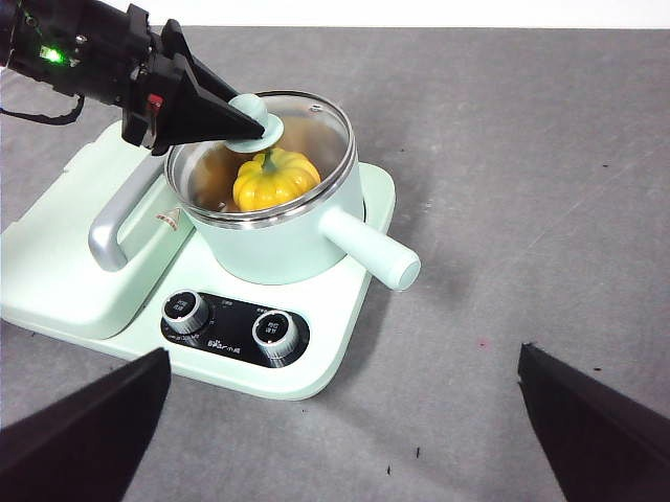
How far must I push the gripper forward so the fingertips line up with the silver handle at (x=108, y=253)?
Ignoring sideways offset, the silver handle at (x=108, y=253) is ahead of the fingertips along the approach axis by 26.5 cm.
Is the silver handle at (x=108, y=253) on the left or right of the gripper as seen in the photo?
The silver handle at (x=108, y=253) lies to the gripper's left.
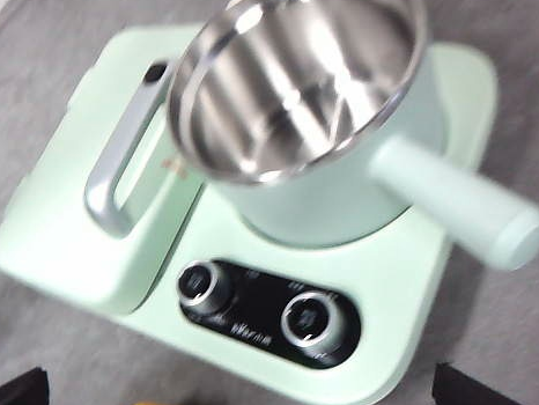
How far must I push the gripper forward so the fingertips line up with the silver handle at (x=149, y=97)?
Ignoring sideways offset, the silver handle at (x=149, y=97) is ahead of the fingertips along the approach axis by 27.9 cm.
Is the silver handle at (x=149, y=97) on the left or right of the gripper as seen in the photo?
The silver handle at (x=149, y=97) lies to the gripper's left.
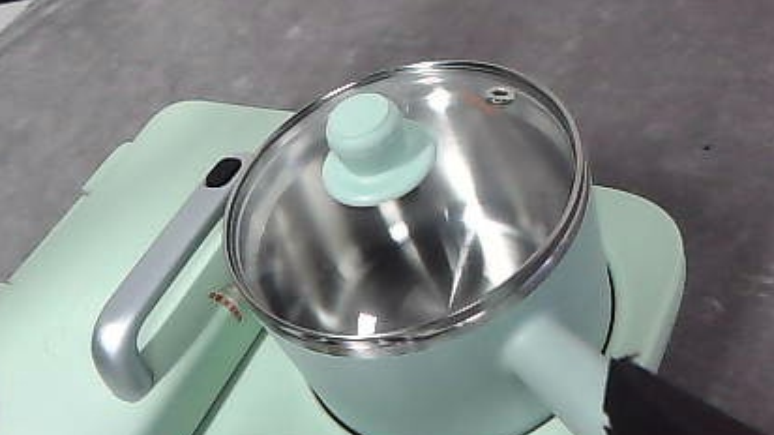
How far must I push the gripper forward so the fingertips line up with the lid at (x=415, y=201)?
Ignoring sideways offset, the lid at (x=415, y=201) is ahead of the fingertips along the approach axis by 21.5 cm.
Is the silver handle at (x=119, y=360) on the left or right of the gripper as seen in the photo?
The silver handle at (x=119, y=360) lies to the gripper's left.
